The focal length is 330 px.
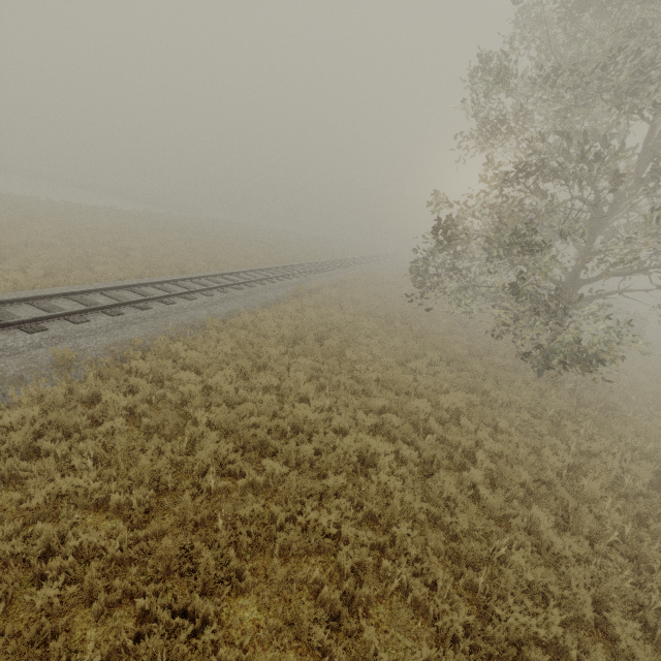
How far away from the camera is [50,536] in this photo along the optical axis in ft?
14.6

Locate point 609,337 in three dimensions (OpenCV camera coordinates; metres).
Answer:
(8.83, 0.21, 10.45)

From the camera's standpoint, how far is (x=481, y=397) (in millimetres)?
11227

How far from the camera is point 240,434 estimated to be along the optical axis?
6.80 m

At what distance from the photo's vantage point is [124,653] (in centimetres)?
373

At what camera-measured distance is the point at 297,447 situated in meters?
6.85

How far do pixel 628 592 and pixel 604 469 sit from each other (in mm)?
4179

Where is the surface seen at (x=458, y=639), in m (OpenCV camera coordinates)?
(1.72, 4.18, 4.47)

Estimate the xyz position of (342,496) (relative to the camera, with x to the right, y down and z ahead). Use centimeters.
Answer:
(23, 316, 629)

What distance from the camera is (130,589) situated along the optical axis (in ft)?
13.7

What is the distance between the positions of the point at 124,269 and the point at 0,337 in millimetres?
10237

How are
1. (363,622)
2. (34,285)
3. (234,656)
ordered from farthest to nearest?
(34,285), (363,622), (234,656)

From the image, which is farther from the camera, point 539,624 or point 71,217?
point 71,217

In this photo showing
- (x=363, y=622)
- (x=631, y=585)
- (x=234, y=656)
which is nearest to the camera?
(x=234, y=656)

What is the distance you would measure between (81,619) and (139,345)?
677 cm

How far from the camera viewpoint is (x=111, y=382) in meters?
7.38

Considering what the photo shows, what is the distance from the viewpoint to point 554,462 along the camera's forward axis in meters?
8.55

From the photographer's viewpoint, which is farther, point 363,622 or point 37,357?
point 37,357

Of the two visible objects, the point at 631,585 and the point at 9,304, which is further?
the point at 9,304

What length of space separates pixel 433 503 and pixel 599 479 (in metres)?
4.37

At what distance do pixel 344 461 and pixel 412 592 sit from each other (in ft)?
9.01
